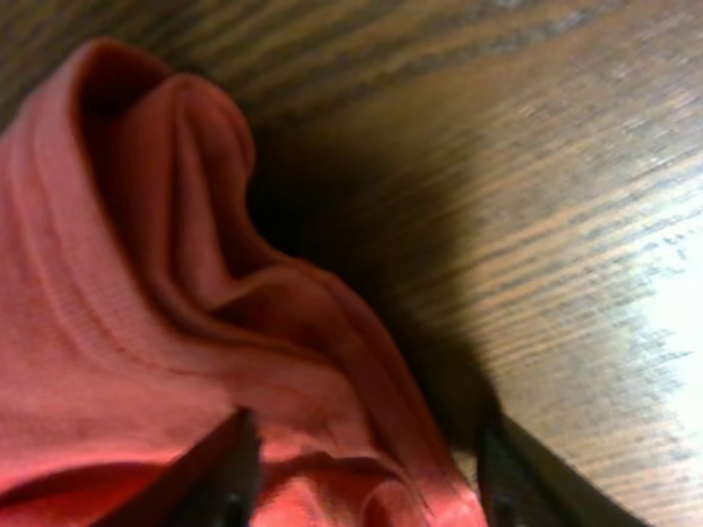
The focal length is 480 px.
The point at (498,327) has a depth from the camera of 8.6cm.
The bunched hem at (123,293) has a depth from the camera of 6.5cm.
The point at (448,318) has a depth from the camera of 8.7cm.
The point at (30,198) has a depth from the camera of 6.3cm.
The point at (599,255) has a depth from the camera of 7.7cm.
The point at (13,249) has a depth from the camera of 6.6cm.
